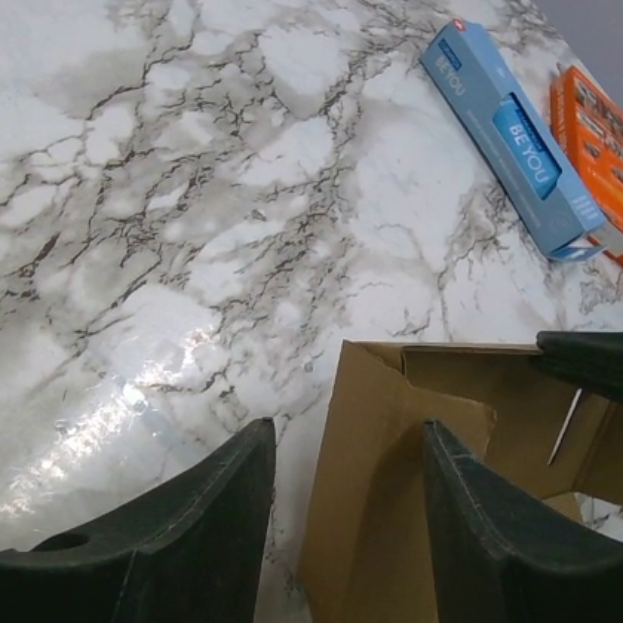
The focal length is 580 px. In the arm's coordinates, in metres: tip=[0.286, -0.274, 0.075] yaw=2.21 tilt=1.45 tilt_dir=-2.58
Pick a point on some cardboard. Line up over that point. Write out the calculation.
Cardboard: pixel (364, 556)
Spot straight below the gripper: (250, 500)
Offset right in the image: about 0.020 m
Offset up in the image: about -0.024 m
Image right, in the arm's axes = (cos(yaw), sin(yaw)) = (cos(2.21), sin(2.21)) = (-0.597, 0.803)
Image up, in the arm's axes = (-sin(yaw), cos(yaw)) = (-0.803, -0.597)
Move = offset right * image right + offset up * image up = 0.020 * (-0.597, 0.803) + (-0.024) * (-0.803, -0.597) = (0.007, 0.030) m
Target = tip + move = (0.286, -0.274) + (0.007, 0.030) = (0.293, -0.244) m
Length of the move = sqrt(0.007^2 + 0.030^2) = 0.031 m
Lined up already (within 0.02 m)? 0.031 >= 0.02, so no
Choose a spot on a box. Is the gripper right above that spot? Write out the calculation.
Box: pixel (463, 63)
Spot straight below the gripper: (250, 500)
Offset right in the image: about 0.097 m
Offset up in the image: about 0.291 m
Image right, in the arm's axes = (cos(yaw), sin(yaw)) = (cos(2.21), sin(2.21)) = (-0.597, 0.803)
Image up, in the arm's axes = (-sin(yaw), cos(yaw)) = (-0.803, -0.597)
Move = offset right * image right + offset up * image up = 0.097 * (-0.597, 0.803) + 0.291 * (-0.803, -0.597) = (-0.292, -0.096) m
Target = tip + move = (0.286, -0.274) + (-0.292, -0.096) = (-0.006, -0.370) m
Length of the move = sqrt((-0.292)^2 + (-0.096)^2) = 0.307 m
Lined up (within 0.02 m)? 0.307 >= 0.02, so no
